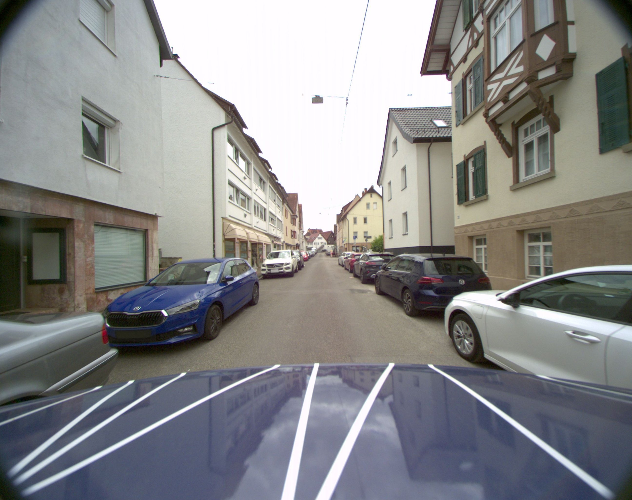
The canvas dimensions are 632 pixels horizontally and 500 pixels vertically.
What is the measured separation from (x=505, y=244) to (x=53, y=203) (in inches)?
459

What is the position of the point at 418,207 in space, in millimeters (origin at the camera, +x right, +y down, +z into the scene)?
(5694, -2519, 12551)

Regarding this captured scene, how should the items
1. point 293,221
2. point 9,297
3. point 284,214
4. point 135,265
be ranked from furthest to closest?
point 293,221 > point 284,214 > point 135,265 > point 9,297

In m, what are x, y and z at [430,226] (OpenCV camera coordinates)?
(6.32, -1.44, 12.40)

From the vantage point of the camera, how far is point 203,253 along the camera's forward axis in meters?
12.6

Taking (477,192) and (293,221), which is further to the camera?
(293,221)

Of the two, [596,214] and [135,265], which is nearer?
[596,214]

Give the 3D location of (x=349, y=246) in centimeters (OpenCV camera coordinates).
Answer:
(673, -131, 4611)

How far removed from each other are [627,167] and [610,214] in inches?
34.1

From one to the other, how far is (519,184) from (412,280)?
4662 millimetres

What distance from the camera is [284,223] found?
112ft

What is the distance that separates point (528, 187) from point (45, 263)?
40.1ft

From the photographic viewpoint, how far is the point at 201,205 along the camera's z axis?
12.6m

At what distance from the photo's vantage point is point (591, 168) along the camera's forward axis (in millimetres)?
4621

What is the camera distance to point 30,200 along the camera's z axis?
14.4 feet

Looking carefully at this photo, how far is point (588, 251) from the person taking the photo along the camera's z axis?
471 centimetres

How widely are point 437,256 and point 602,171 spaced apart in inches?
324

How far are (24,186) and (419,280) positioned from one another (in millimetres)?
8036

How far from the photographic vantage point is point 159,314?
3.42m

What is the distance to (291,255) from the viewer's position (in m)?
14.8

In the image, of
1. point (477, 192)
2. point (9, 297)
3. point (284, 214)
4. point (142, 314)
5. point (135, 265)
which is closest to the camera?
point (142, 314)

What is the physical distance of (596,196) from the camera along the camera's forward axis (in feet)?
14.9

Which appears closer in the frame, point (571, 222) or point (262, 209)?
point (571, 222)
